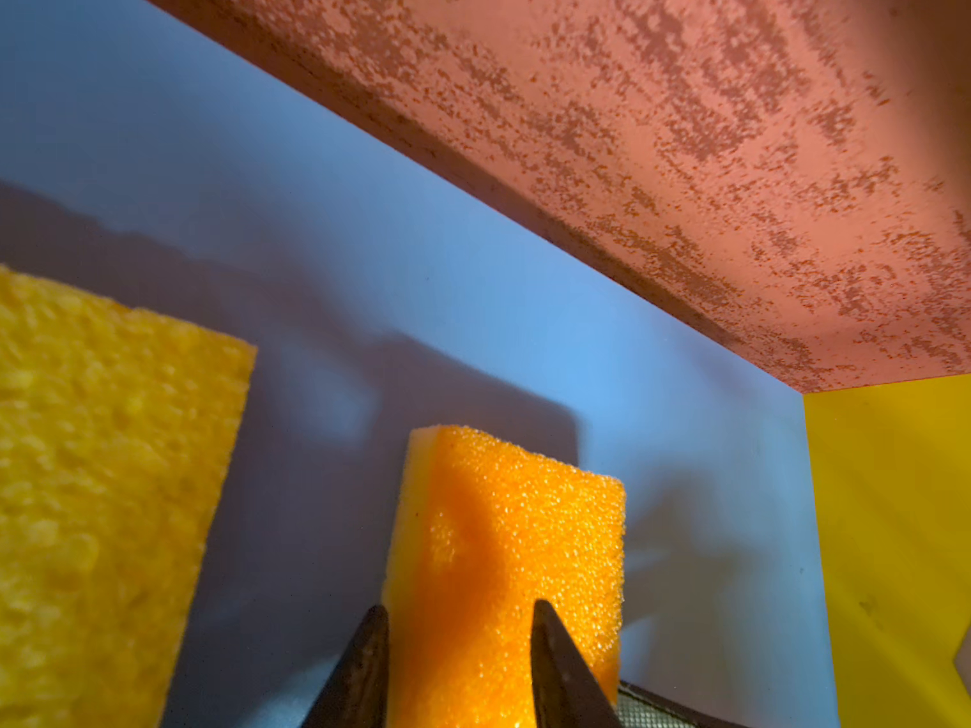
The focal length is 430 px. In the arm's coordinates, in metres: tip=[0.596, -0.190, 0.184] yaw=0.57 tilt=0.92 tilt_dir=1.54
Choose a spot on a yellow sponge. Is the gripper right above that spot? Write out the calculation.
Yellow sponge: pixel (17, 464)
Where the gripper would land: (455, 621)
Offset right in the picture ≈ -0.075 m
Offset up in the picture ≈ 0.031 m
Picture right, in the arm's axes = (cos(yaw), sin(yaw)) = (cos(0.57), sin(0.57)) = (0.842, 0.540)
Picture up, in the arm's axes = (-sin(yaw), cos(yaw)) = (-0.540, 0.842)
Move = offset right × picture right + offset up × picture up = -0.075 × (0.842, 0.540) + 0.031 × (-0.540, 0.842) = (-0.080, -0.014) m
New position = tip + move = (0.596, -0.190) + (-0.080, -0.014) = (0.516, -0.204) m
Distance to move = √((-0.080)² + (-0.014)²) = 0.081 m
Lined up (within 0.02 m)? 0.081 ≥ 0.02, so no
